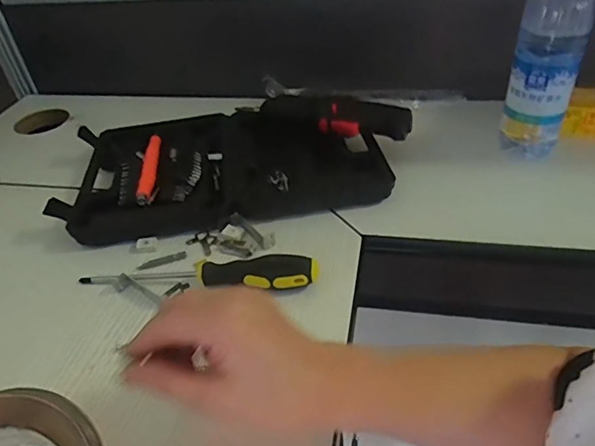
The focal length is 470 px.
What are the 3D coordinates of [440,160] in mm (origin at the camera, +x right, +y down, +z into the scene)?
(168, -73, 556)

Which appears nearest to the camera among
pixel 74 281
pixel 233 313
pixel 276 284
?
pixel 233 313

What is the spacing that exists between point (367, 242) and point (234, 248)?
0.434 ft

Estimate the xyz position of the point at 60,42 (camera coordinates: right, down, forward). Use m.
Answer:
(-0.380, -0.288, 0.759)

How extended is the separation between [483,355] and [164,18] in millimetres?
649

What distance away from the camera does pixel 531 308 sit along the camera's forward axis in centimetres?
53.8

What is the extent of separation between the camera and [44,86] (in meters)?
0.807

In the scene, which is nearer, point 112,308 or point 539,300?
point 112,308

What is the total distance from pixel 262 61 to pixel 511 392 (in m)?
0.606

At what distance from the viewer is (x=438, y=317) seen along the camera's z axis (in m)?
0.574

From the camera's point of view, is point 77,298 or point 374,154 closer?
point 77,298

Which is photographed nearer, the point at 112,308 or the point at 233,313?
the point at 233,313

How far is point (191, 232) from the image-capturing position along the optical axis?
1.615ft

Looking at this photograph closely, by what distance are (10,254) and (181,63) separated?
422 mm

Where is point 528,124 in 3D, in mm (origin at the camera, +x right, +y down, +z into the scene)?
(251, -106, 515)

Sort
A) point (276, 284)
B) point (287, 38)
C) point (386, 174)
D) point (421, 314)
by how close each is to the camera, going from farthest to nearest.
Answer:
point (287, 38)
point (421, 314)
point (386, 174)
point (276, 284)

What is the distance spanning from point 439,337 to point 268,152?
0.299m

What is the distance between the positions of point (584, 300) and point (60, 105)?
0.783 m

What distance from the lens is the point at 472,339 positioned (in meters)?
0.563

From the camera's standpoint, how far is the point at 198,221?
0.495 m

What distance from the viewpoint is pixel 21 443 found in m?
0.228

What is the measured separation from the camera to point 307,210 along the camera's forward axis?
0.512 metres

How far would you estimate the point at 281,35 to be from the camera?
0.699 metres
